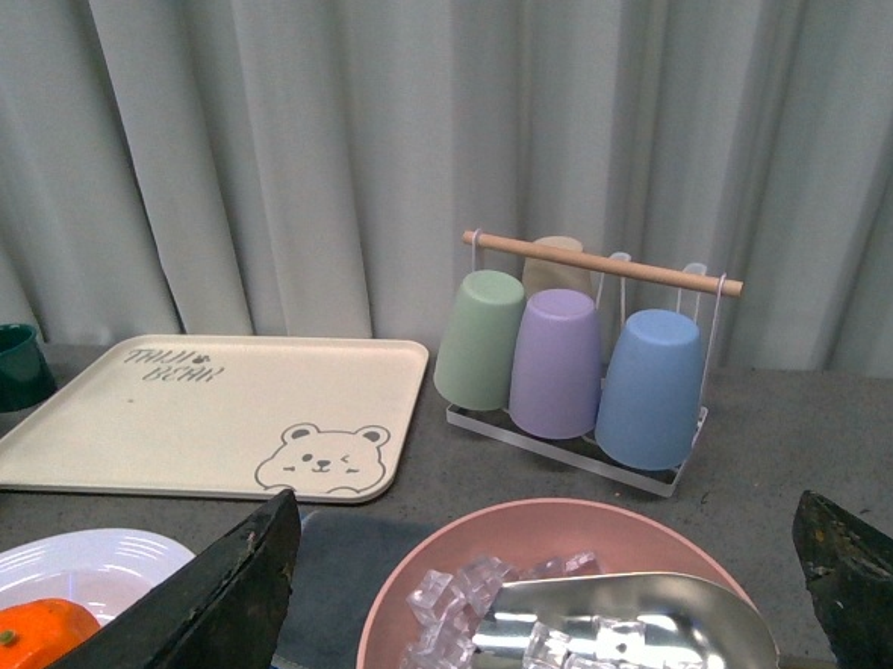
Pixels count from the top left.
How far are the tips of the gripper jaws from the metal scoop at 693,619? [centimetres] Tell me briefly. Something like 23.8 cm.
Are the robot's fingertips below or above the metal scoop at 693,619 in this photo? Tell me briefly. The robot's fingertips appear above the metal scoop at 693,619 in the photo.
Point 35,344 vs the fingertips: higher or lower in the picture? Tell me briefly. In the picture, point 35,344 appears higher than the fingertips.
